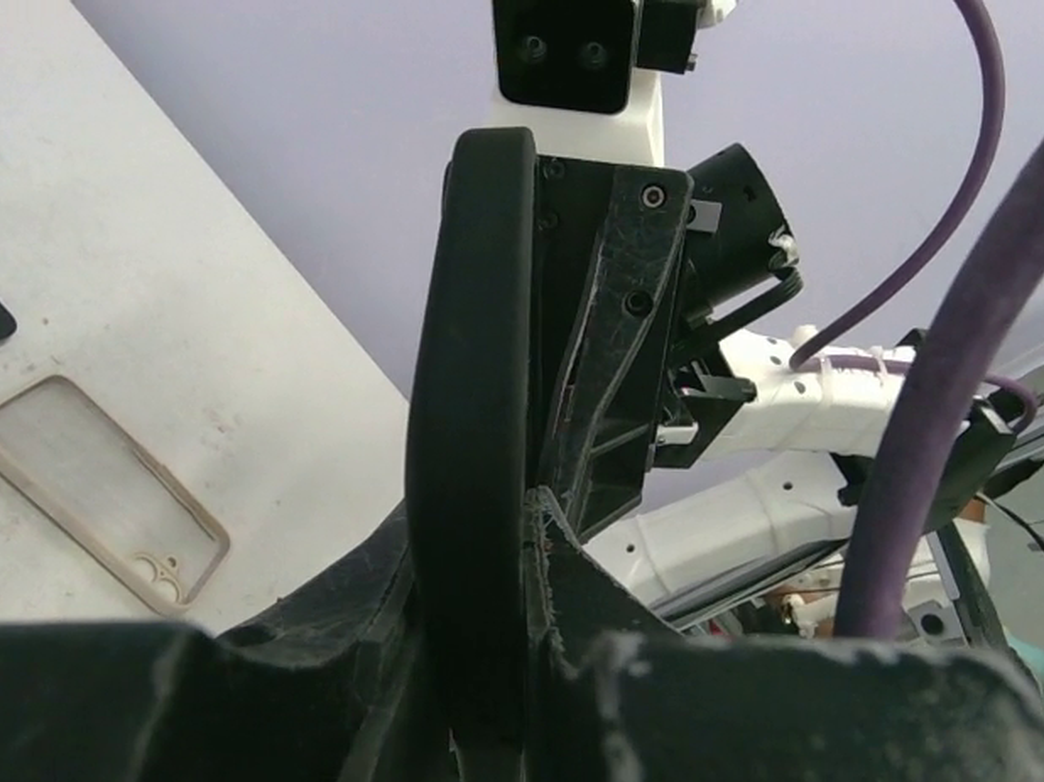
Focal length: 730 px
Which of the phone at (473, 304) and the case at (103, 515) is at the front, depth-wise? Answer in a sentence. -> Between the phone at (473, 304) and the case at (103, 515), the one more in the foreground is the phone.
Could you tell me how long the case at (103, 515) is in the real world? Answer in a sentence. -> The estimate for the length of the case at (103, 515) is 15.0 centimetres.
